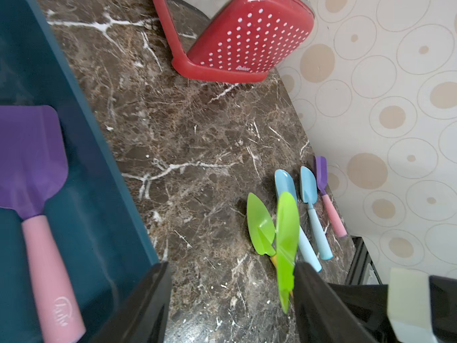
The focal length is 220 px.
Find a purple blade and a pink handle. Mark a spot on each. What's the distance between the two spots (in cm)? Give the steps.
Purple blade: pixel (15, 158), depth ~ 20.2 cm
Pink handle: pixel (55, 301), depth ~ 17.8 cm
Difference across the image ~ 11.9 cm
Depth difference = 20.2 - 17.8 = 2.4 cm
Distance = sqrt(difference across the image**2 + depth difference**2) = sqrt(11.9**2 + 2.4**2) = 12.1 cm
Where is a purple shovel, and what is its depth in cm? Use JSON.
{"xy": [321, 162], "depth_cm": 62.5}
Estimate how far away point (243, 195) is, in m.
0.409
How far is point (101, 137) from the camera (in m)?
0.205
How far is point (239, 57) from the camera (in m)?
0.411
